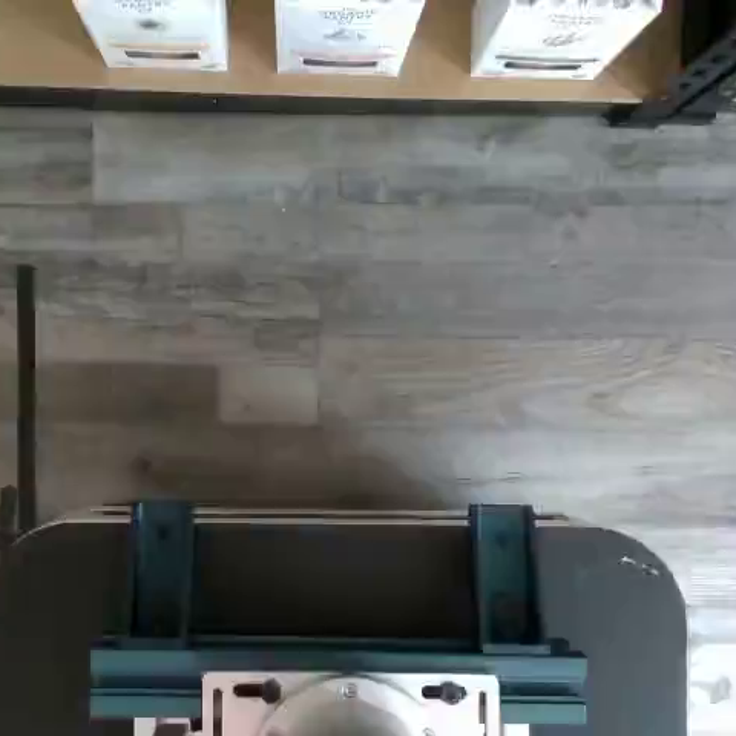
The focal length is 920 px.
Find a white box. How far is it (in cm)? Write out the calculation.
Position in the image: (563, 32)
Endpoints: (471, 40), (634, 40)
Apparent size = 634 - 471 = 163 px
Physical size ≈ 15.1 cm
Distance = focal length · physical size / apparent size = 920 · 15.1 / 163 = 85.2 cm
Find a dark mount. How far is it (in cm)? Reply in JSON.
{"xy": [335, 612], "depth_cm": 65.2}
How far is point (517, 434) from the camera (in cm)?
99.8
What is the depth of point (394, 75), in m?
0.927
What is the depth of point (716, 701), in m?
1.019
